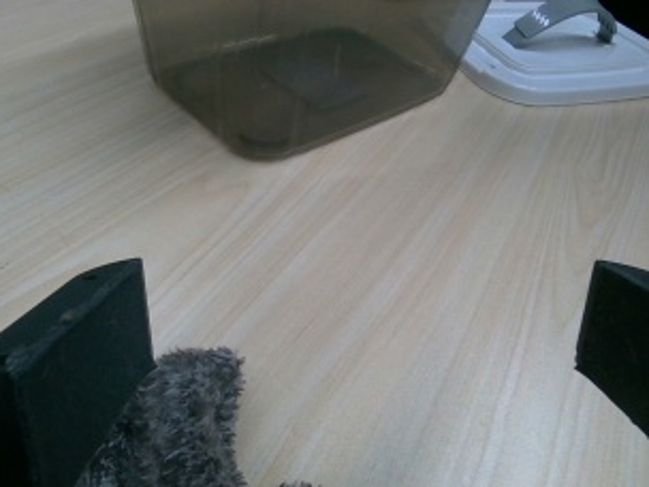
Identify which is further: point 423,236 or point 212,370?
point 423,236

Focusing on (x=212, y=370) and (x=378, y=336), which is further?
(x=378, y=336)

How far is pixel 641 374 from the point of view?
0.07 m

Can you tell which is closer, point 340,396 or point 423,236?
point 340,396

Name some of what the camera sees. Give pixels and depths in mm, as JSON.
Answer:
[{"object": "grey fuzzy cloth", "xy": [180, 438], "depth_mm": 113}]

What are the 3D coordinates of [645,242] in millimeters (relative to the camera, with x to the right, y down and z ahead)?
(182, -1, 262)

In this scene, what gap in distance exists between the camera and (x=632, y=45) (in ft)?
1.44

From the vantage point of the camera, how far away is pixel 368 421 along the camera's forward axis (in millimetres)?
167

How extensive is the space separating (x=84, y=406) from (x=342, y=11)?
206 mm

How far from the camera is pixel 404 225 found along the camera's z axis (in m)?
0.24

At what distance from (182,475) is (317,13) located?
189 mm

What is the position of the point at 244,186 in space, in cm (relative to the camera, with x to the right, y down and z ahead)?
(-4.2, -3.0, 24.5)

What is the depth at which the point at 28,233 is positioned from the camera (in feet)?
0.66

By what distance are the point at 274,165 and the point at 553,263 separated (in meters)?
0.16

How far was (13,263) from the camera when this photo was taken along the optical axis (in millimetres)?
190

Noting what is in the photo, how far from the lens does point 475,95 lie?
0.36m

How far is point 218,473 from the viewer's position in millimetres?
106

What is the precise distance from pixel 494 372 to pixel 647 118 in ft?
1.00
